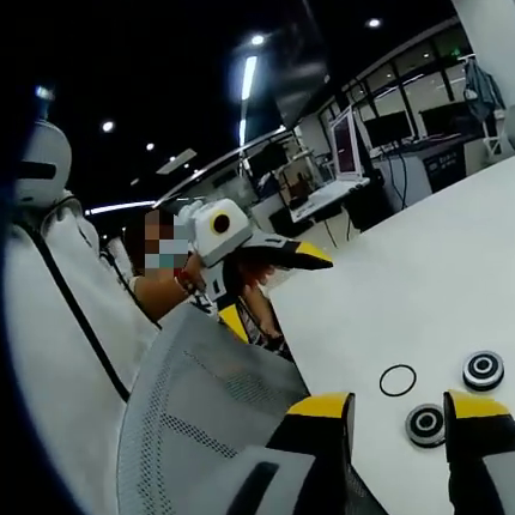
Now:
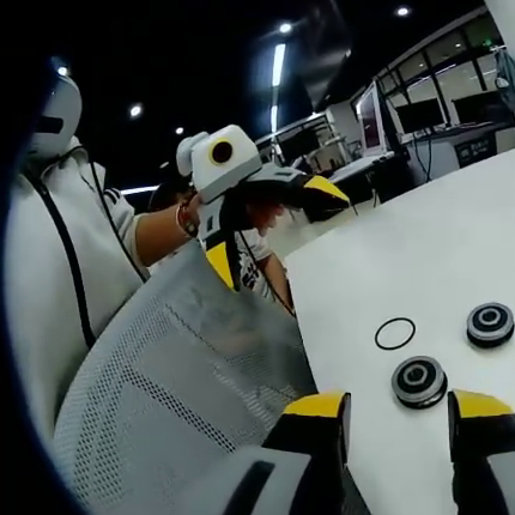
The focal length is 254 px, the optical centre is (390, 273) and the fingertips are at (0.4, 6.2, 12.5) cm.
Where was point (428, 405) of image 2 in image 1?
[439, 444]
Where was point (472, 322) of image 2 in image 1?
[468, 370]
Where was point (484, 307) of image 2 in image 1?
[477, 355]
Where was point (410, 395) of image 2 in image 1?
[422, 438]
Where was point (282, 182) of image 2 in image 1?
[273, 248]
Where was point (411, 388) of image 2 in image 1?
[423, 433]
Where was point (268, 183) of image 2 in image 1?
[261, 248]
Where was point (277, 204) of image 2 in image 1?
[267, 265]
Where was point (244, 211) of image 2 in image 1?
[238, 271]
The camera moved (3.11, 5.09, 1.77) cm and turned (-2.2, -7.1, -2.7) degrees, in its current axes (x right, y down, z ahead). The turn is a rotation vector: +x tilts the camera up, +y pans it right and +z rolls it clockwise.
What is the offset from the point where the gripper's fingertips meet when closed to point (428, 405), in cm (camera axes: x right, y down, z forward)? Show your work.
In image 1: (439, 444)
Lens distortion: too large to triangulate
Depth ≈ 17.1 cm
Right of the camera ≈ 2.9 cm
Down from the camera ≈ 9.9 cm
Offset = (right, down, depth) − fingertips = (2.9, 9.9, 17.1) − (0.4, 6.2, 12.5) = (2.5, 3.7, 4.6) cm
Between the fingers? no
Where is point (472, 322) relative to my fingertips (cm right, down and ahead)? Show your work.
In image 1: (468, 370)
Lens distortion: too large to triangulate
Depth ≈ 20.9 cm
Right of the camera ≈ 7.1 cm
Down from the camera ≈ 4.3 cm
Offset = (right, down, depth) − fingertips = (7.1, 4.3, 20.9) − (0.4, 6.2, 12.5) = (6.7, -1.9, 8.4) cm
Between the fingers? no
